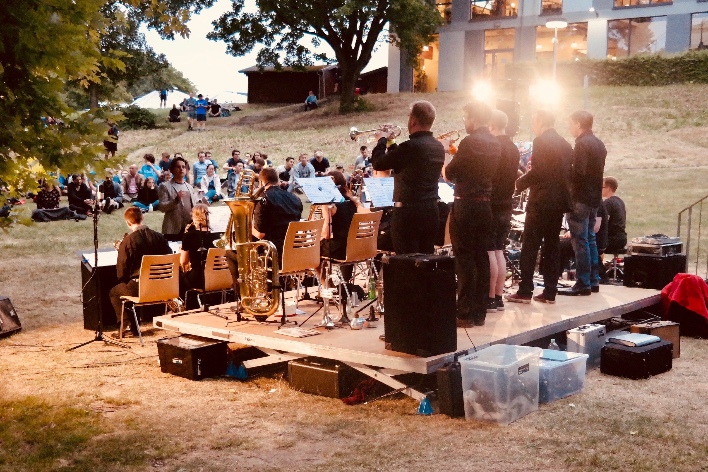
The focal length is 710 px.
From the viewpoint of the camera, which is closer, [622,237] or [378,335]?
[378,335]

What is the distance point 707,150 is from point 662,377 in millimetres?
15392

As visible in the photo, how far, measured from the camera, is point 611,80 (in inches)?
1027

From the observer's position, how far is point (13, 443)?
4379mm

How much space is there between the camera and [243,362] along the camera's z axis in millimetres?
5851

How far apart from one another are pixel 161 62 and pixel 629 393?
37707mm

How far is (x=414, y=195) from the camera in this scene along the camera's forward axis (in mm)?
5243

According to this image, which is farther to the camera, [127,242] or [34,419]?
[127,242]

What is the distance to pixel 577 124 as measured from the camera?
22.1ft

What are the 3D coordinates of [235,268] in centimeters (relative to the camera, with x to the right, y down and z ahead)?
(-105, 29, 634)

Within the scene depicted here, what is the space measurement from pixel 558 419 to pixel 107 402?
125 inches

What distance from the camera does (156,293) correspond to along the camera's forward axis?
22.0 feet

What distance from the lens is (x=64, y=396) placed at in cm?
529

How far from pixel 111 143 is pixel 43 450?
197 cm

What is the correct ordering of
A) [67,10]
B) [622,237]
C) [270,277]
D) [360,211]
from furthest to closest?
[622,237] > [360,211] > [270,277] > [67,10]

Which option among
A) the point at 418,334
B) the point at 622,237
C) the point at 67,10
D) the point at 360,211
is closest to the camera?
the point at 67,10

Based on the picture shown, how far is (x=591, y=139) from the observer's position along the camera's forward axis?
6714 millimetres

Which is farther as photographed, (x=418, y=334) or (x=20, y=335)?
(x=20, y=335)

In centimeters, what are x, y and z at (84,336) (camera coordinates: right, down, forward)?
(-276, 103, 731)

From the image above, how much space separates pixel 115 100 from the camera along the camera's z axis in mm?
4108

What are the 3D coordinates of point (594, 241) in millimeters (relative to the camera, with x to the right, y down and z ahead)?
(2447, 54, 7228)

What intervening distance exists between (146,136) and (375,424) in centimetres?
2560

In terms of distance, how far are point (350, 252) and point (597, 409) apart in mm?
2496
